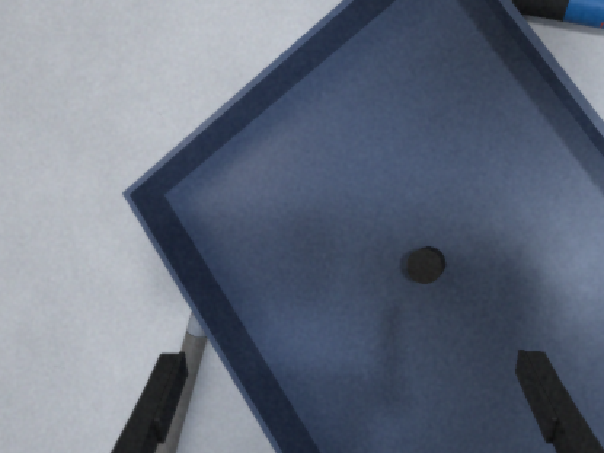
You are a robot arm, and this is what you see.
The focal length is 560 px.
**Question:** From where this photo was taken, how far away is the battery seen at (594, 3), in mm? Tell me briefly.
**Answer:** It's about 239mm away.

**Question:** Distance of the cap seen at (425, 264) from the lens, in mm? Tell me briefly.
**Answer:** Approximately 271mm.

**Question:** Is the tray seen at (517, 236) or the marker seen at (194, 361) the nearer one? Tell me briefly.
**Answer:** The tray is in front.

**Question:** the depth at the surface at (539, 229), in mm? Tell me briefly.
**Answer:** Its depth is about 265mm.

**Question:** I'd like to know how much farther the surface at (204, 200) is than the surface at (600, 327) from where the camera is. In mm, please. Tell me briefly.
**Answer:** 75mm, approximately.

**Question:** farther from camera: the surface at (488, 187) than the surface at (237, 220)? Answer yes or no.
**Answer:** no

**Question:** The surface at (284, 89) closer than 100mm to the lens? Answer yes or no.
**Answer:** no

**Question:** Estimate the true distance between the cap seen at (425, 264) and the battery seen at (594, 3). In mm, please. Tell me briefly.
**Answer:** I get 136mm.

